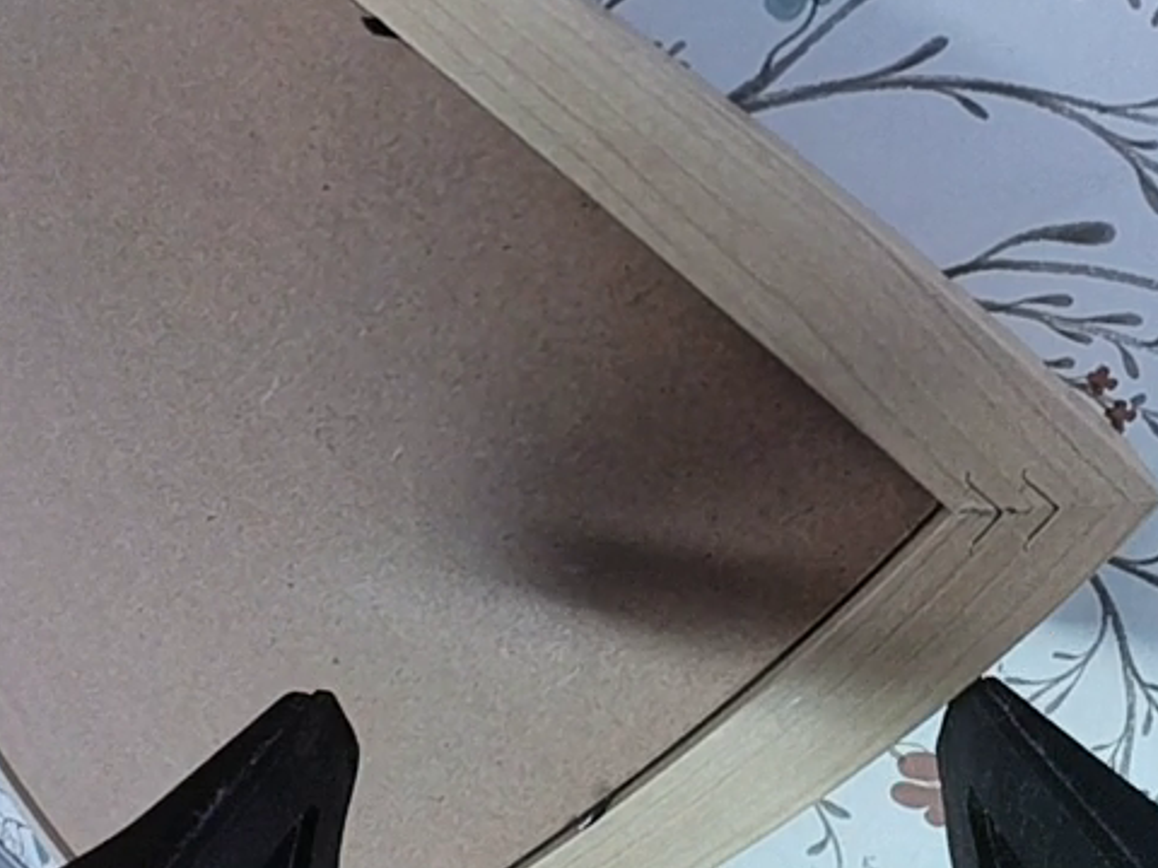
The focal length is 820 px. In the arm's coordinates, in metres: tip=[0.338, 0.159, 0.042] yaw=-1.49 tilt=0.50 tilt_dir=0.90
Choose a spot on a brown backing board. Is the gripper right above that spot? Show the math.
Brown backing board: at (264, 384)
Where the gripper would land: (693, 662)
Offset right in the picture ≈ -0.077 m
Offset up in the picture ≈ 0.037 m
Picture right, in the arm's axes = (cos(yaw), sin(yaw)) = (cos(-1.49), sin(-1.49)) = (0.081, -0.997)
Picture up, in the arm's axes = (-sin(yaw), cos(yaw)) = (0.997, 0.081)
Move = offset right · picture right + offset up · picture up = -0.077 · (0.081, -0.997) + 0.037 · (0.997, 0.081) = (0.031, 0.080) m
New position = tip + move = (0.338, 0.159) + (0.031, 0.080) = (0.369, 0.239) m
Length of the move = √(0.031² + 0.080²) = 0.086 m
Lined up (within 0.02 m)? 0.086 ≥ 0.02, so no
